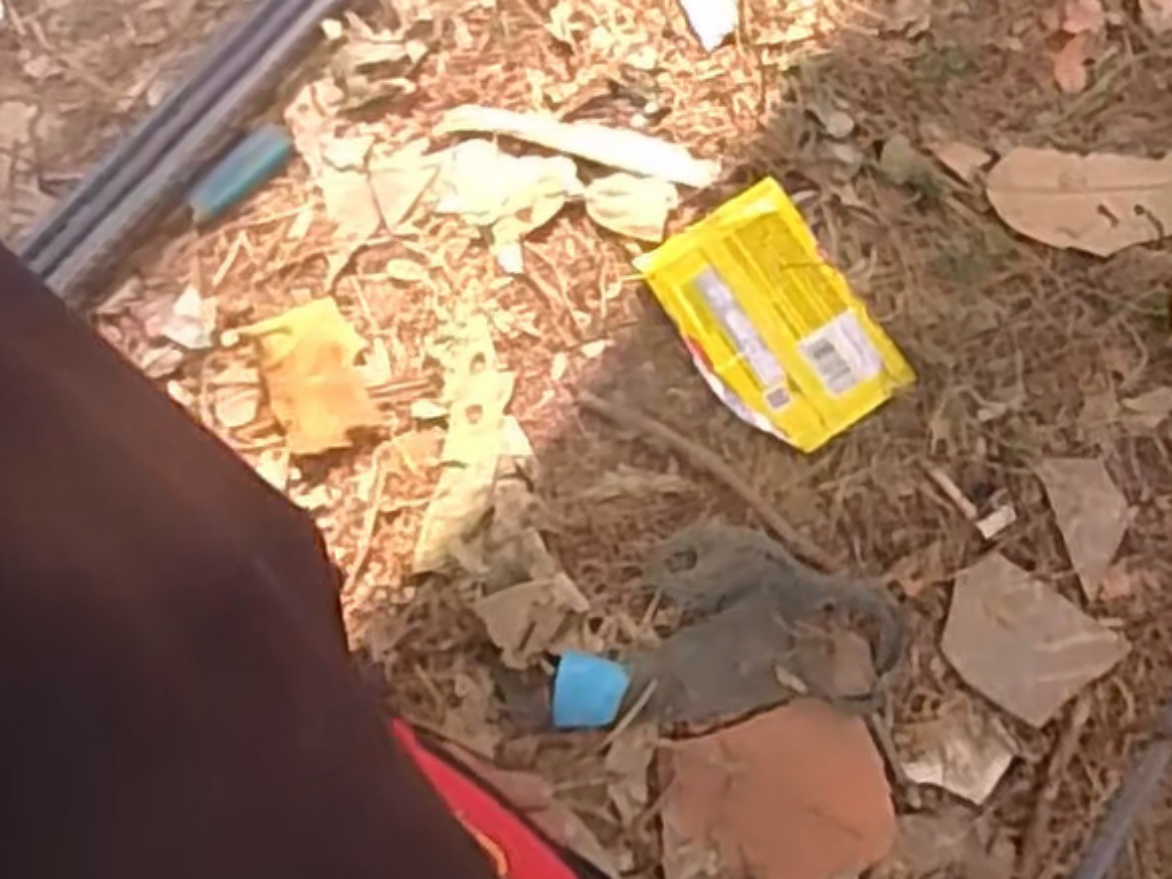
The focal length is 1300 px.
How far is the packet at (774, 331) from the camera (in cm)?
73.7
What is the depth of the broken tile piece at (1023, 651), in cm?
67.9
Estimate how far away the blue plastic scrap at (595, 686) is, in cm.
64.6
